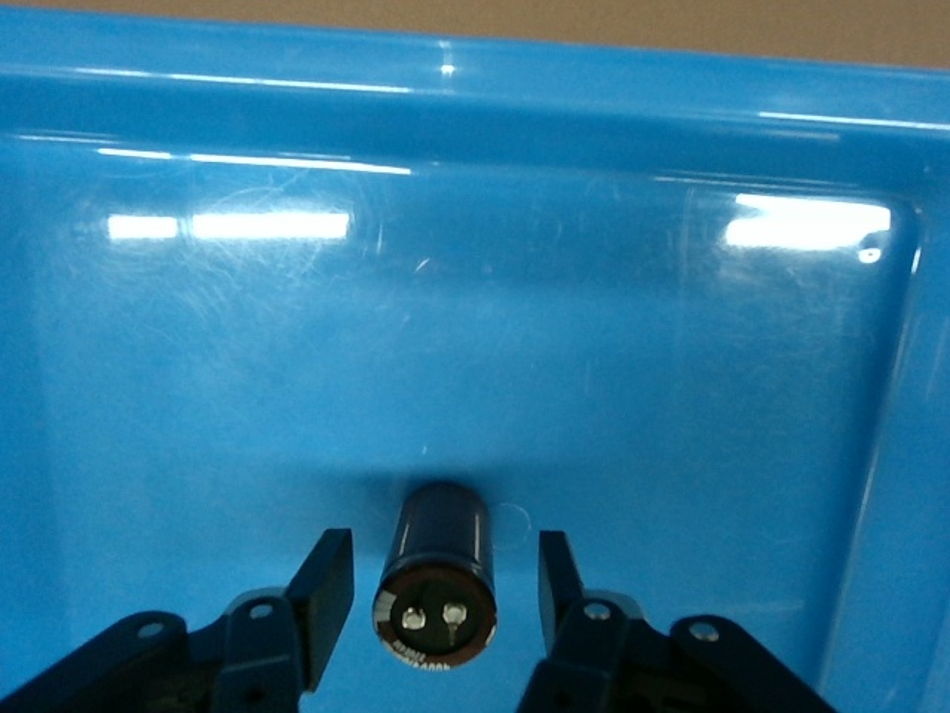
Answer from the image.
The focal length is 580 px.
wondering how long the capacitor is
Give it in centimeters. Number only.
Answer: 5.2
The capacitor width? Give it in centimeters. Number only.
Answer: 2.7
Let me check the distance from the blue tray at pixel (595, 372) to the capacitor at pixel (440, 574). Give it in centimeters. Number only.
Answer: 7.5
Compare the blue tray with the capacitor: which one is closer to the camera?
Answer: capacitor
